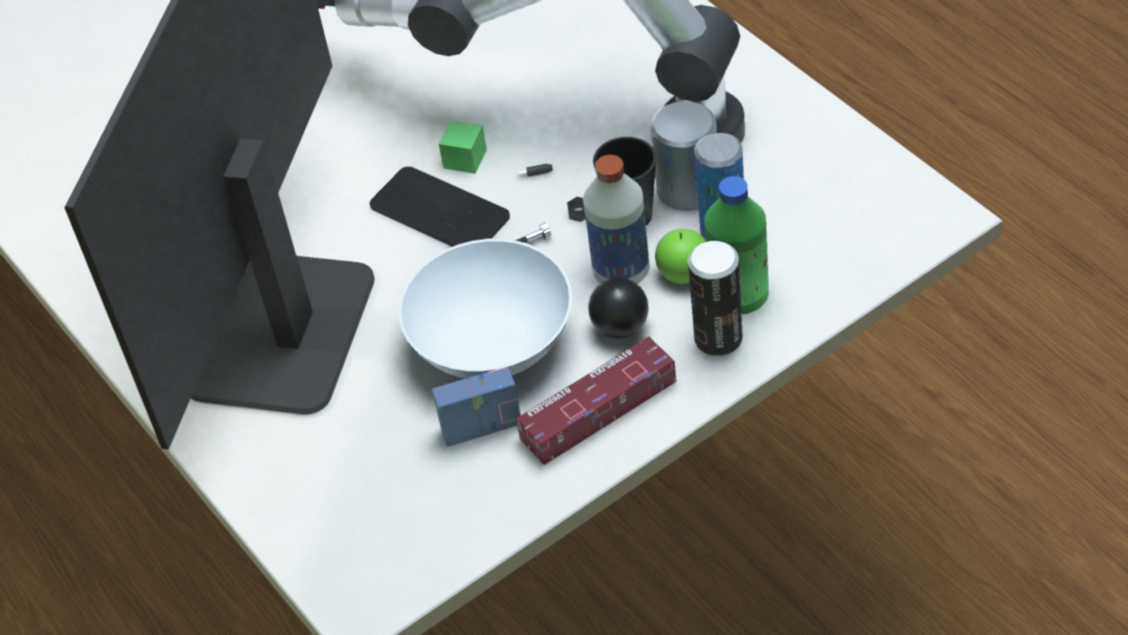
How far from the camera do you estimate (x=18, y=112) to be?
263.9cm

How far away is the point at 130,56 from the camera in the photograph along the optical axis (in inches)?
105.81

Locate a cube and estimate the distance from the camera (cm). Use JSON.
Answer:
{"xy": [463, 146], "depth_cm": 245.8}

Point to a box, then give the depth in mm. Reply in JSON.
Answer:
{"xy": [596, 399], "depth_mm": 2196}

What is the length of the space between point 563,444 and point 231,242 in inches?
15.91

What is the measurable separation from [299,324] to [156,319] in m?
0.328

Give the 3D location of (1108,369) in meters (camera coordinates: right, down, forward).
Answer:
(0.811, 0.078, 3.114)

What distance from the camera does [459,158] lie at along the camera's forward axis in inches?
97.37

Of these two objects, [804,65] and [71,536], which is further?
[804,65]

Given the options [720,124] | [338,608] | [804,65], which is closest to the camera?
[338,608]

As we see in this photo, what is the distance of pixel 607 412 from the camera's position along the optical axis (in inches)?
86.72

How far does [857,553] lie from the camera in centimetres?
294.6

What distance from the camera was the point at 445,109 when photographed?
2564mm

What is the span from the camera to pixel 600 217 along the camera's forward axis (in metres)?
2.261

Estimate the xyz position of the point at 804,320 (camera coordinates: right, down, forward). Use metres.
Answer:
(0.263, 0.003, 2.286)

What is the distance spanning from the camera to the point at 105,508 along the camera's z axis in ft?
10.273

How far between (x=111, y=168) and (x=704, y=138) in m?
0.706

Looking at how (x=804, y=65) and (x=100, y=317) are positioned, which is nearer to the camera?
(x=100, y=317)

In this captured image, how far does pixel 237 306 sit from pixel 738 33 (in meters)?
0.652
